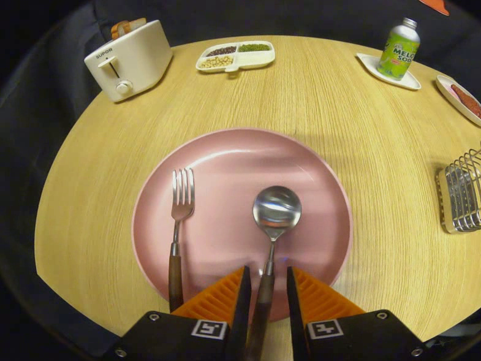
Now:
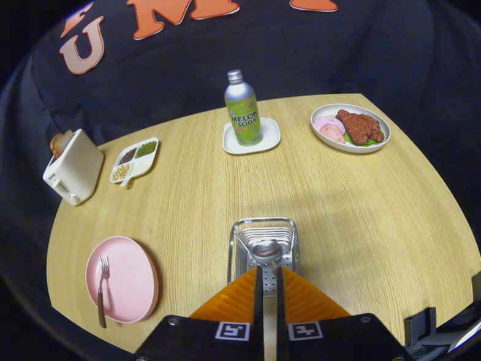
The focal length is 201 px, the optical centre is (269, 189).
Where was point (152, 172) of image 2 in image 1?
[272, 68]
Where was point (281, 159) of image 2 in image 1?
[426, 102]
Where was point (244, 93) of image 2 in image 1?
[415, 37]
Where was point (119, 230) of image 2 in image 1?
[223, 125]
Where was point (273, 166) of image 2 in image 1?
[423, 105]
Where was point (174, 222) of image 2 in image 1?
[337, 125]
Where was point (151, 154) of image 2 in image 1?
[266, 51]
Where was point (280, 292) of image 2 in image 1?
on the gripper
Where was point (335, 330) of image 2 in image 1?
on the gripper
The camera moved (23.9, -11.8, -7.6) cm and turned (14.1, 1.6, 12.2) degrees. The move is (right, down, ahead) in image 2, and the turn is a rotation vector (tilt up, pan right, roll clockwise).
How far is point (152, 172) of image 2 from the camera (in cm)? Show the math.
Match in image 1: (272, 68)
Lens distortion: too large to triangulate
Estimated depth ≈ 43.6 cm
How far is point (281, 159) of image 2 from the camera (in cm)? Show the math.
Match in image 1: (426, 102)
Lens distortion: too large to triangulate
Estimated depth ≈ 39.9 cm
